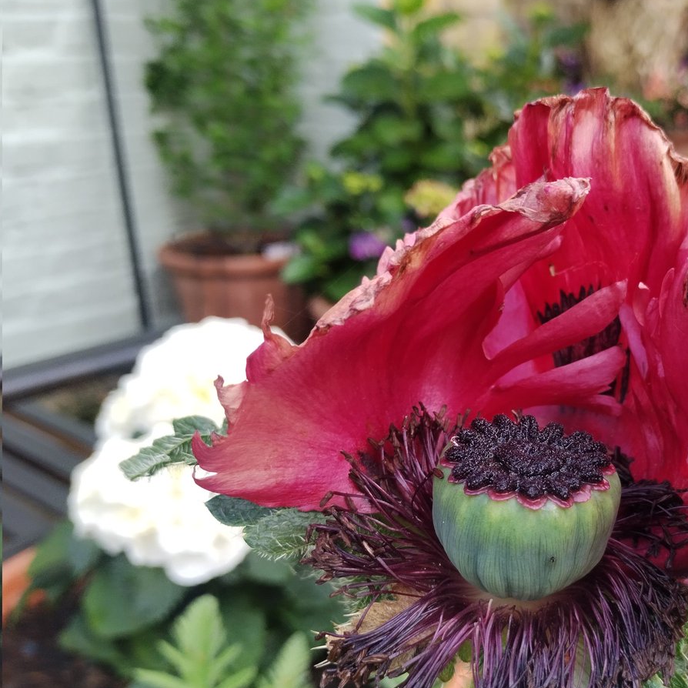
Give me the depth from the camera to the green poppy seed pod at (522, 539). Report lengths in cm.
around 16.6 centimeters
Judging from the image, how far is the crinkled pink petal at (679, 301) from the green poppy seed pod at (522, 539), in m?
around 0.039 meters
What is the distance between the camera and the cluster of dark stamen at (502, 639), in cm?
around 17.7 centimeters
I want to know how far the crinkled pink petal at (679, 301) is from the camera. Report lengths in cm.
around 16.8 centimeters
